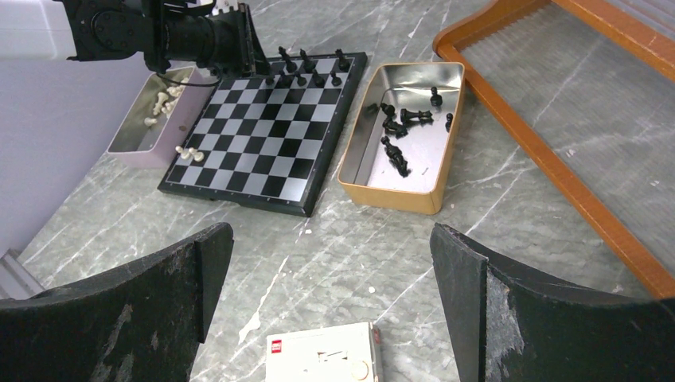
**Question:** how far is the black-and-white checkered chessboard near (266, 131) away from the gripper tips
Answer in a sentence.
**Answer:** The Euclidean distance from the gripper fingertips to the black-and-white checkered chessboard is 16.2 in.

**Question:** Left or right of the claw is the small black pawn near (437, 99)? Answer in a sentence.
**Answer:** To reach the small black pawn near (437, 99), the hand has to go right.

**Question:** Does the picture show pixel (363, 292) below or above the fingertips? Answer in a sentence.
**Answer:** Pixel (363, 292) appears below the fingertips in the picture.

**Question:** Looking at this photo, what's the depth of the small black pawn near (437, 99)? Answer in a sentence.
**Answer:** The z-distance from the camera to the small black pawn near (437, 99) is 18.2 in.

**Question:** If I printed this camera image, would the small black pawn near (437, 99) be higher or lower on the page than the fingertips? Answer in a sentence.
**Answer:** In the camera image, the small black pawn near (437, 99) appears higher than the fingertips.

